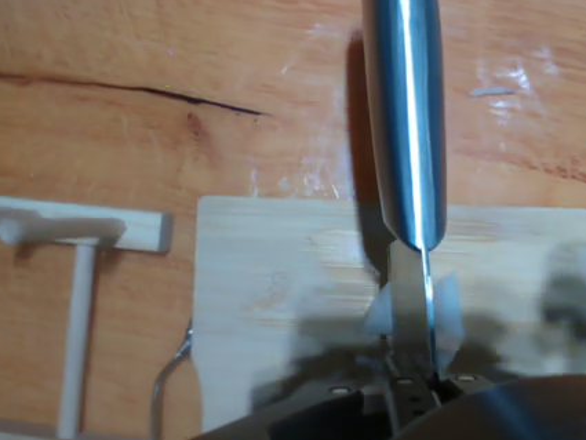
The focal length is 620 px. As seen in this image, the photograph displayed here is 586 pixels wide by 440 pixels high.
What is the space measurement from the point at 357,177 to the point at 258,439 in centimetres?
21.8

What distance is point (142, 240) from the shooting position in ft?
1.002

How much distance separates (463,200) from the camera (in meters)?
0.310

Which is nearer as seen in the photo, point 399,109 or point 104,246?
point 399,109

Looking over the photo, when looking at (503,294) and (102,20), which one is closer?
(503,294)

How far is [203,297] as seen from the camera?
304 mm

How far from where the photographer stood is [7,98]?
0.334m

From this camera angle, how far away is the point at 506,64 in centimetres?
31.0

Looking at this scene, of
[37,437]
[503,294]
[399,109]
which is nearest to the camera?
[399,109]

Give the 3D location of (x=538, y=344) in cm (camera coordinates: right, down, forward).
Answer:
(11.5, 5.8, 29.0)

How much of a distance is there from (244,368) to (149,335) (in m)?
0.057

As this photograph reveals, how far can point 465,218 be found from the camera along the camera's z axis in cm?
29.5

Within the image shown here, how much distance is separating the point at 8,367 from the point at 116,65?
168 millimetres

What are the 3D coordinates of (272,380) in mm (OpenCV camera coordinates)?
(-10, 77, 302)

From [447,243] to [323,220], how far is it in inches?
2.36

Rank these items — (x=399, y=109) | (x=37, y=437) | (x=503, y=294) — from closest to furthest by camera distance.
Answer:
(x=399, y=109) → (x=503, y=294) → (x=37, y=437)

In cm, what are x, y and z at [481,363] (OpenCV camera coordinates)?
(8.9, 6.8, 29.2)

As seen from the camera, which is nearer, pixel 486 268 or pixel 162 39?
pixel 486 268

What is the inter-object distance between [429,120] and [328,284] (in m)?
0.139

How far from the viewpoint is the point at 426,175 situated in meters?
0.175

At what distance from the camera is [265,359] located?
302 millimetres

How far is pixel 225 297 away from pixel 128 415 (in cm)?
8.5

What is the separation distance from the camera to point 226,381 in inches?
11.96
